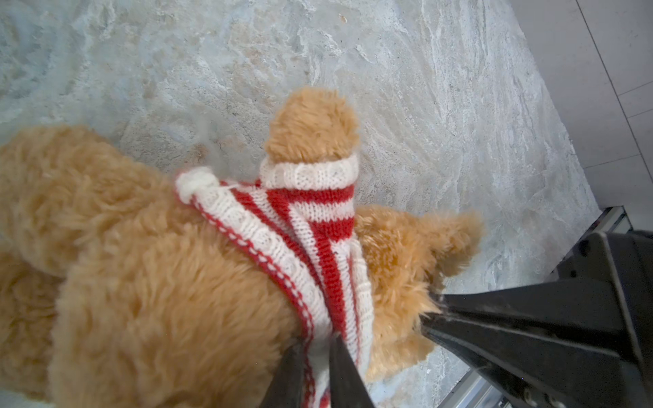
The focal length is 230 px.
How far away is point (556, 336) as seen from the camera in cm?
9.4

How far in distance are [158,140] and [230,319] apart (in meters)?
0.173

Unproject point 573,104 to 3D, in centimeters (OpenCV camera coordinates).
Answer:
(47.0, -19.3, 41.4)

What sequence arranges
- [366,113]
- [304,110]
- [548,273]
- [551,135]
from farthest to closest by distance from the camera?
1. [551,135]
2. [548,273]
3. [366,113]
4. [304,110]

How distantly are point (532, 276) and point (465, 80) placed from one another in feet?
0.904

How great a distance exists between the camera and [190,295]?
7.9 cm

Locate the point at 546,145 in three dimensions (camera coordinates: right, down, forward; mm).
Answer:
(375, -110, 369)

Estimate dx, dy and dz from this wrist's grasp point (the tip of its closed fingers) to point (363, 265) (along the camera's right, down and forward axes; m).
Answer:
(0.024, -0.029, 0.014)

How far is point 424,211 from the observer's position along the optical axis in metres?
0.269

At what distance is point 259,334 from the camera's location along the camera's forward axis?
3.20 inches

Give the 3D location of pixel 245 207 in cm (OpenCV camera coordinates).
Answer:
(-2.7, -0.3, 8.7)

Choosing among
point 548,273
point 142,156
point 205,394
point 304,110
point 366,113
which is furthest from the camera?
point 548,273

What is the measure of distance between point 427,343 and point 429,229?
0.060 m

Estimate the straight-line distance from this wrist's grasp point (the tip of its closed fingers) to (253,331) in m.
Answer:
0.028

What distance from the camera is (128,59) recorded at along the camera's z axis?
18.7 centimetres

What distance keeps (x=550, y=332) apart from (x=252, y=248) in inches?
5.00

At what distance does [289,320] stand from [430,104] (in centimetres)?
31.4

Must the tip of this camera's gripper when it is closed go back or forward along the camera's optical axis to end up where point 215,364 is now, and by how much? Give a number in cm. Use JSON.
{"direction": "back", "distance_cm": 1.7}

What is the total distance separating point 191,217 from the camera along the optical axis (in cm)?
8.7

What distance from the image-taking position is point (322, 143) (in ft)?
0.312

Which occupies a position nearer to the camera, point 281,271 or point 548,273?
point 281,271

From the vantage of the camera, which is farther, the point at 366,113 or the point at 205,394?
the point at 366,113

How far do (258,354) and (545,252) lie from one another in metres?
0.442

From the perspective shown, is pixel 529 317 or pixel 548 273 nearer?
pixel 529 317

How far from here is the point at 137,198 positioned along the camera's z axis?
94 millimetres

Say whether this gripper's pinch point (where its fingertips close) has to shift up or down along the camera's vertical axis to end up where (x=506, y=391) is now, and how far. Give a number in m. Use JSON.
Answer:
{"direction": "down", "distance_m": 0.031}

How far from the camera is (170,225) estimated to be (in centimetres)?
8.5
